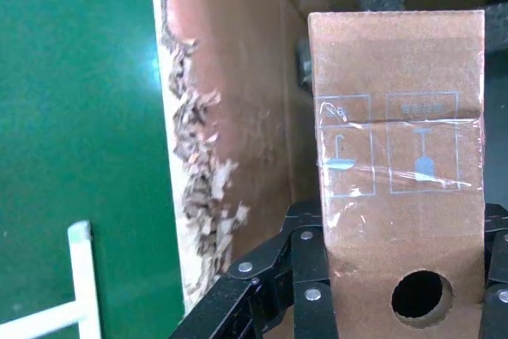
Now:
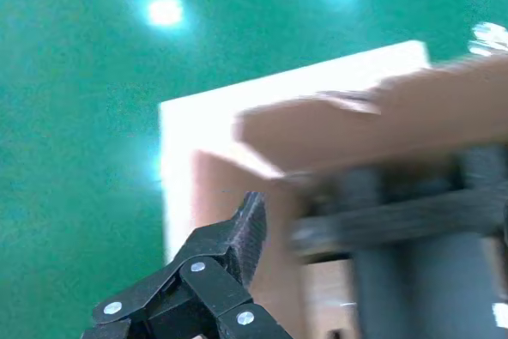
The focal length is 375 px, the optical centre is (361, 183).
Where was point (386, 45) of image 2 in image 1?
out of view
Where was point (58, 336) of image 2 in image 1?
[73, 186]
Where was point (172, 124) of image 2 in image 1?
out of view
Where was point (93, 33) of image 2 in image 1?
out of view
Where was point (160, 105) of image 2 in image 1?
out of view
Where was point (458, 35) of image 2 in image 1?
out of view
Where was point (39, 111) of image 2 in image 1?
out of view
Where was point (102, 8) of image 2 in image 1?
out of view
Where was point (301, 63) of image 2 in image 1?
out of view
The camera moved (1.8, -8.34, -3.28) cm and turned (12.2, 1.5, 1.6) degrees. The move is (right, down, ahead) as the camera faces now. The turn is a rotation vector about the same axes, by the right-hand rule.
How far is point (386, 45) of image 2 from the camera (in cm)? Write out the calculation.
Match in image 1: out of view, so can't triangulate
Depth ≈ 44.9 cm
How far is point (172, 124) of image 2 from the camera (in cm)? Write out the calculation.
Match in image 1: out of view, so can't triangulate
Depth ≈ 47.0 cm
